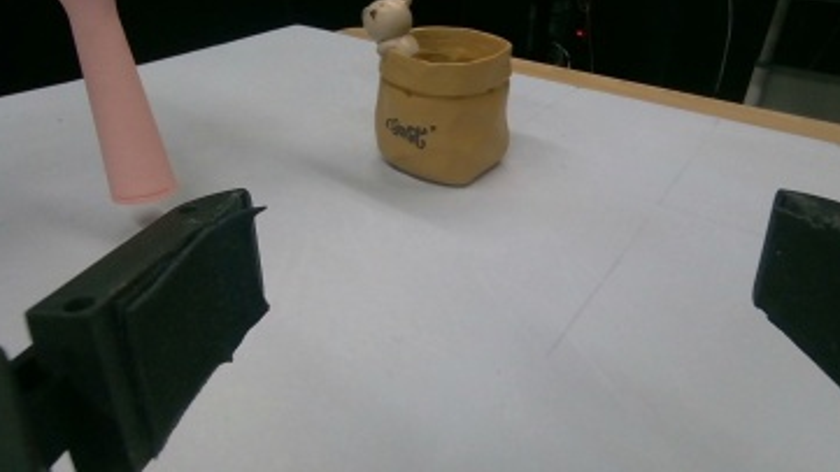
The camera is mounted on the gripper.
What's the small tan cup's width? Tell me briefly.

Just about 3.0 in.

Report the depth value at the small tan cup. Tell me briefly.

11.2 in from the camera.

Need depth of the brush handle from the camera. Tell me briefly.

The depth is 9.8 in.

